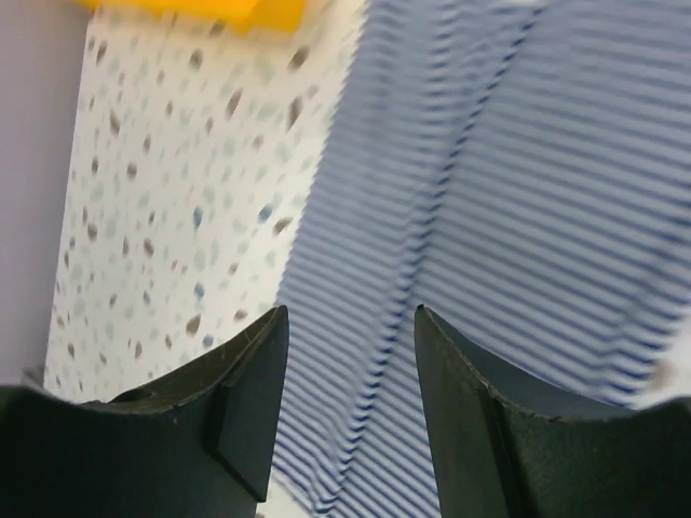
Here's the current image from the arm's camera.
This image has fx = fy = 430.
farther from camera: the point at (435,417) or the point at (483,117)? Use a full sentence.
Of the point at (435,417) and the point at (483,117), the more distant from the viewpoint is the point at (483,117).
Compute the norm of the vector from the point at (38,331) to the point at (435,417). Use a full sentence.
In the real scene, the point at (38,331) and the point at (435,417) are separated by 68 cm, point to point.
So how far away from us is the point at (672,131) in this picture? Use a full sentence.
The point at (672,131) lies at roughly 23 cm from the camera.
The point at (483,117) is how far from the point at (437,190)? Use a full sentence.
The real-world distance between the point at (437,190) and the point at (483,117) is approximately 6 cm.
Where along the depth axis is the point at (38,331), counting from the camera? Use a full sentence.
The distance between the lens and the point at (38,331) is 59 cm.
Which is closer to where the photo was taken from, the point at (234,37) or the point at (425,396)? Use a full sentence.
Comparing the point at (234,37) with the point at (425,396), the nearer to the camera is the point at (425,396).
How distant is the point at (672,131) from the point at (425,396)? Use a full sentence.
distance from the point at (425,396) to the point at (672,131) is roughly 22 cm
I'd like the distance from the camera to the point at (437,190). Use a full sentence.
The distance between the lens and the point at (437,190) is 30 cm.
